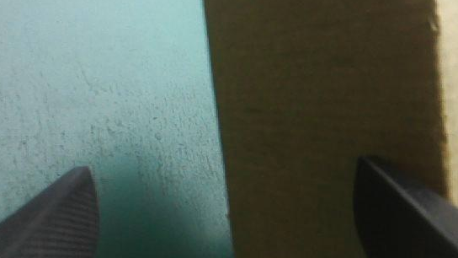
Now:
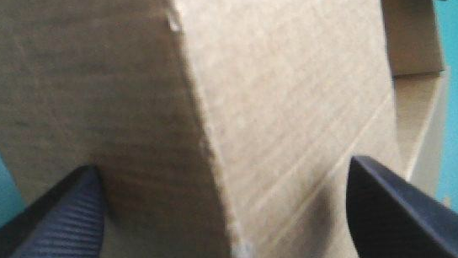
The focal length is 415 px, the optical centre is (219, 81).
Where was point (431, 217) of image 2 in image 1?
on the gripper
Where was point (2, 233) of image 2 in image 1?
on the gripper
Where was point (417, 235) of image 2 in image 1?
on the gripper
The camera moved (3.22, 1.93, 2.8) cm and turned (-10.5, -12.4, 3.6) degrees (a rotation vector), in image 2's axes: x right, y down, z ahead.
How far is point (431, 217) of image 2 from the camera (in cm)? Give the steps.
Match in image 1: it moves with the camera, so can't triangulate
Depth ~ 8.3 cm
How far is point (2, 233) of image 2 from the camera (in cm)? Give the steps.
Match in image 1: it moves with the camera, so can't triangulate
Depth ~ 8.2 cm
